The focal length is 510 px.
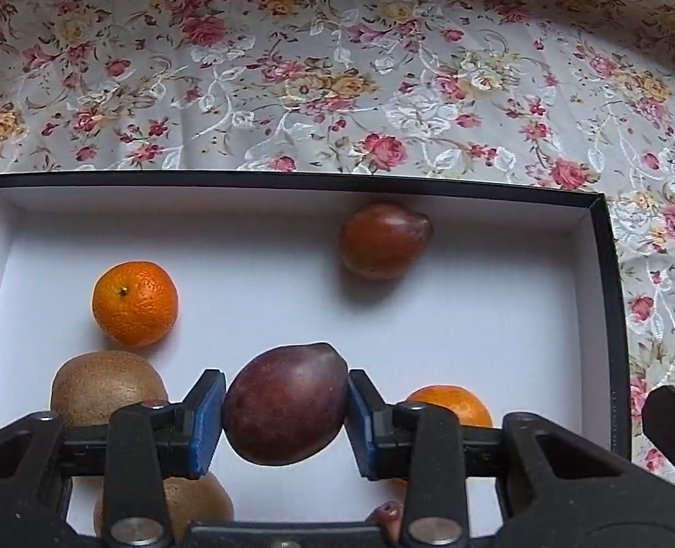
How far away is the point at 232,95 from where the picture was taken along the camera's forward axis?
298 millimetres

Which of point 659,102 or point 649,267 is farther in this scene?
point 659,102

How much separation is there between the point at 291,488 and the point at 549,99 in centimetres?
27.5

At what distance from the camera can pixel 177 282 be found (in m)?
0.24

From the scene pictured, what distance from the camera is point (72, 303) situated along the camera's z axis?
0.783ft

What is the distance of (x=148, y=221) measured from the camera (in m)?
0.25

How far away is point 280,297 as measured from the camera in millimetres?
241

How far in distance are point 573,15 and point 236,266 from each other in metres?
0.32

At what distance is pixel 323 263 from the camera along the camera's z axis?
24.6 centimetres

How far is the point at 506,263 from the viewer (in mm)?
247

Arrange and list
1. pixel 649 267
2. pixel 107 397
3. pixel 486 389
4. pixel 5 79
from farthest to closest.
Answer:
pixel 5 79, pixel 649 267, pixel 486 389, pixel 107 397

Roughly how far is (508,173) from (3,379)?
0.992 ft

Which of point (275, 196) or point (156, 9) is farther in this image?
point (156, 9)

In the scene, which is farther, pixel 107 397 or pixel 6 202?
pixel 6 202

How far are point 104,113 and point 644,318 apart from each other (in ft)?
1.14

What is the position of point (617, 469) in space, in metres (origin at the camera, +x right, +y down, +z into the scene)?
(0.049, 0.034, 0.073)

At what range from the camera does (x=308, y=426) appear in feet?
0.41

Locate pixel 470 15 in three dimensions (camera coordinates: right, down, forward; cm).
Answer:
(10.1, -18.7, 32.8)

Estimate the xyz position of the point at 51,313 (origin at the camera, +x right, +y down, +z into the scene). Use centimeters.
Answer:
(-15.1, 2.2, 23.7)

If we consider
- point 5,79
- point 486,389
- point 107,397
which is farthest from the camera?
point 5,79

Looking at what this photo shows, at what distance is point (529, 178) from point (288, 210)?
0.459ft

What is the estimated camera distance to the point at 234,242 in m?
0.25

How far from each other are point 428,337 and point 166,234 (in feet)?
0.46
